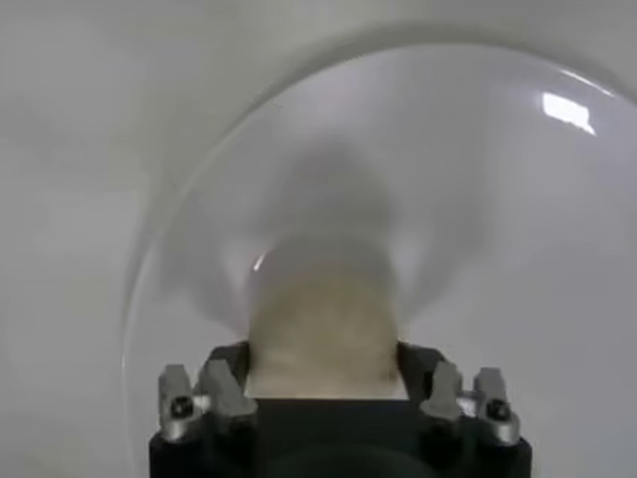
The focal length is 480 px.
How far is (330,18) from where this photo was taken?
0.829 ft

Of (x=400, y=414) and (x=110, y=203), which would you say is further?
(x=110, y=203)

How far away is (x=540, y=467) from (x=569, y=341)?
6.9 centimetres

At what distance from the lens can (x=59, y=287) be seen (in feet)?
0.794

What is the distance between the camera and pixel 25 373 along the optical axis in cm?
24.0

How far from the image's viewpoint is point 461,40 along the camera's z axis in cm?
25.8

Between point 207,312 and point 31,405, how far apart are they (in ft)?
0.349

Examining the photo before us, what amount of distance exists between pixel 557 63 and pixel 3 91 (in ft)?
0.965

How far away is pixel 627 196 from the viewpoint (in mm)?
253

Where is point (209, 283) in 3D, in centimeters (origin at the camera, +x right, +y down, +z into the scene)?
(-5.4, 2.2, 23.4)

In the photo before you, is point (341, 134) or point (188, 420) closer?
point (188, 420)

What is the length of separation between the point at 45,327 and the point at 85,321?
0.021 meters

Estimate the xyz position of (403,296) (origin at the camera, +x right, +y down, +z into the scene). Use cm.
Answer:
(4.4, 3.0, 25.2)

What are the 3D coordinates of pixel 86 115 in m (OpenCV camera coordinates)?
(-0.121, -0.064, 0.243)

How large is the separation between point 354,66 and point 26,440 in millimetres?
252

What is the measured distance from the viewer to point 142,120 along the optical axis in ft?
0.806

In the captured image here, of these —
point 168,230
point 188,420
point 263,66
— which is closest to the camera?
point 188,420

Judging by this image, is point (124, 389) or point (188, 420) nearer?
point (188, 420)

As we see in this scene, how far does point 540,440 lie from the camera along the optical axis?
0.852 ft

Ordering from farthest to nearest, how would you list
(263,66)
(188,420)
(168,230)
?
(263,66)
(168,230)
(188,420)

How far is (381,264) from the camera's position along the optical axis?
25.1 centimetres

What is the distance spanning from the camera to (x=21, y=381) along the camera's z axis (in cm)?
24.0

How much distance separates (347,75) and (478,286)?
12.8 centimetres
